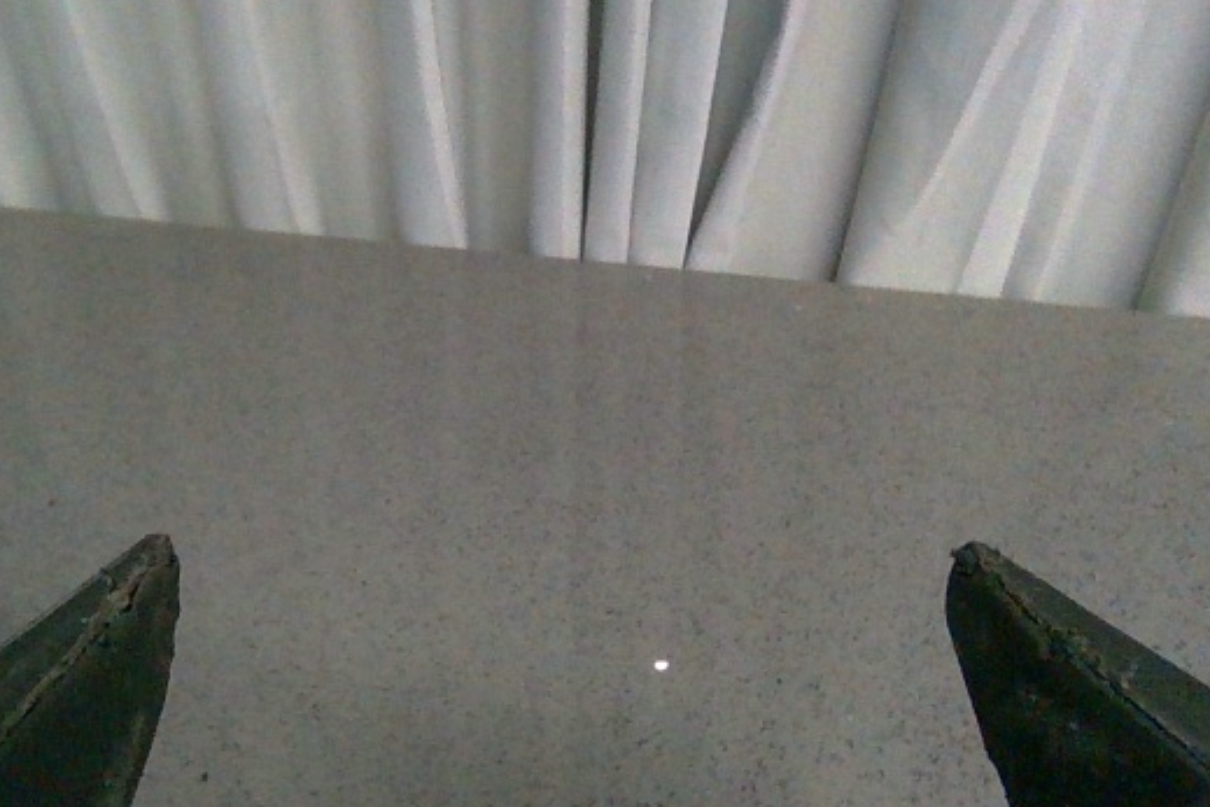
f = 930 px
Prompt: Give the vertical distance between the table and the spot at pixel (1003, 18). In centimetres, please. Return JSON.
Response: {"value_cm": 19.0}

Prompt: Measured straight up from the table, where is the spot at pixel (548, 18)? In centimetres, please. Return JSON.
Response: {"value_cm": 17.3}

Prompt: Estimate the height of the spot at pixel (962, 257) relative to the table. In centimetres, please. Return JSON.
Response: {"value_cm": 3.6}

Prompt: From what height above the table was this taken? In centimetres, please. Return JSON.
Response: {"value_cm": 30.7}

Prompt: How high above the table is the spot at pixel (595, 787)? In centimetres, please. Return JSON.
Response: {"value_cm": 0.0}

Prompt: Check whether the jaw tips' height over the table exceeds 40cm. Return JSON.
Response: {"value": false}

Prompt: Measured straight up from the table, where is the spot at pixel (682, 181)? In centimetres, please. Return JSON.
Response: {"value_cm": 7.0}

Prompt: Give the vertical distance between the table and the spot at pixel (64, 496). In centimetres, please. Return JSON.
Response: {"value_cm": 0.0}

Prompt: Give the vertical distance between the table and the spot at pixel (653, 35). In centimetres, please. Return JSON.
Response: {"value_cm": 16.6}

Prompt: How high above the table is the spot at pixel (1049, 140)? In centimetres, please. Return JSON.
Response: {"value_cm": 11.5}

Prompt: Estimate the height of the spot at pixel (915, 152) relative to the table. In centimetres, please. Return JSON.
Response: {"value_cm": 10.6}

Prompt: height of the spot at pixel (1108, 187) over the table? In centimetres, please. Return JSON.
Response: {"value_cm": 8.3}

